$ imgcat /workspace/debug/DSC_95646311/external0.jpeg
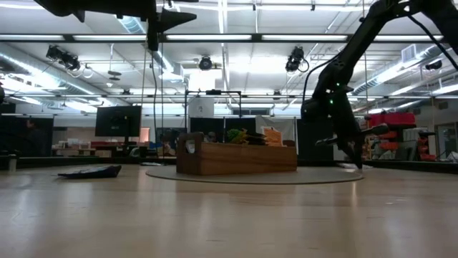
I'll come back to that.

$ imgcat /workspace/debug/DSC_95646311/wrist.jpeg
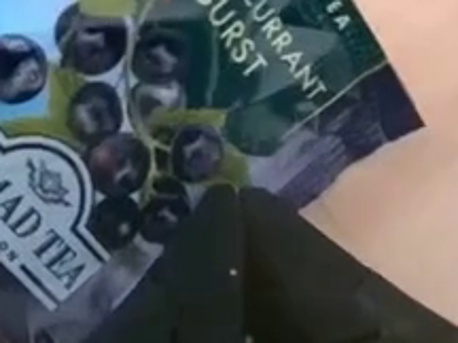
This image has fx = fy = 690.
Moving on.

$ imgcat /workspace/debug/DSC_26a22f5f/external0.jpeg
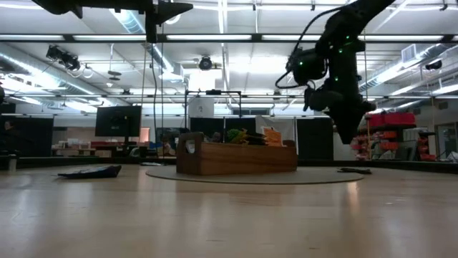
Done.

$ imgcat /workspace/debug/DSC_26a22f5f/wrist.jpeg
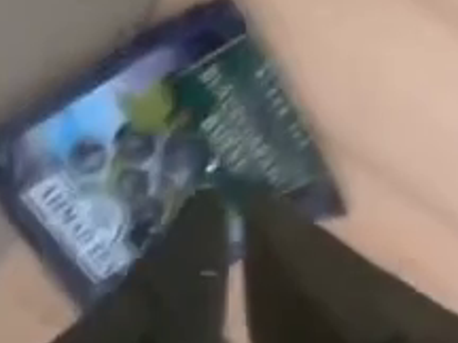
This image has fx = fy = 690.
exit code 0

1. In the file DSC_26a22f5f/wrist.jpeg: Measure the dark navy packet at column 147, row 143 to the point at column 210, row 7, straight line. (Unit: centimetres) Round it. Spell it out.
Three centimetres
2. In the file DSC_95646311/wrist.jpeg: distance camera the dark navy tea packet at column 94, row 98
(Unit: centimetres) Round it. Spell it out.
Ten centimetres
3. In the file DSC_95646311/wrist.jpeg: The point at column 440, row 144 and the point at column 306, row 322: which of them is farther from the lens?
The point at column 440, row 144
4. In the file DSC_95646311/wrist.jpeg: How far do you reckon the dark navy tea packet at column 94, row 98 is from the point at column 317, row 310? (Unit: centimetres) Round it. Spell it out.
Five centimetres
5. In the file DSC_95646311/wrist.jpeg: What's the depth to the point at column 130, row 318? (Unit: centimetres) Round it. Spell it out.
Seven centimetres
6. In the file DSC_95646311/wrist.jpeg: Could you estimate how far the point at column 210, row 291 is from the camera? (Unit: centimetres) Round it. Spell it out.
Seven centimetres
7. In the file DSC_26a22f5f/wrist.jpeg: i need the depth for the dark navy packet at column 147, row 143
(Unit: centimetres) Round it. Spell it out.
Sixteen centimetres
